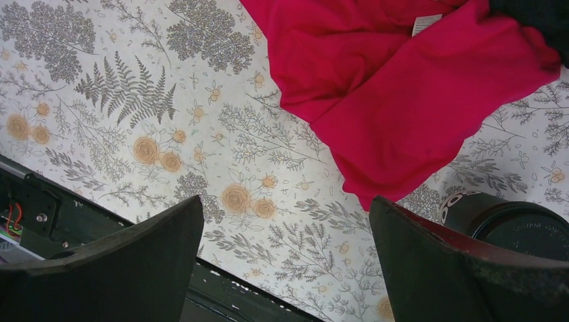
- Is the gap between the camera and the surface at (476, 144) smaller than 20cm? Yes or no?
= no
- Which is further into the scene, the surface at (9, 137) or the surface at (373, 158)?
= surface at (9, 137)
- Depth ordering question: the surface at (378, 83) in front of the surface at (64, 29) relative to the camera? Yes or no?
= yes
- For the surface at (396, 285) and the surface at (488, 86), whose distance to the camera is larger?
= surface at (488, 86)
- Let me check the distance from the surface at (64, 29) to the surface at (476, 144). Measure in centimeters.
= 56.3
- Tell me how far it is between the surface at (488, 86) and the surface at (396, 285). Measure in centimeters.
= 25.8
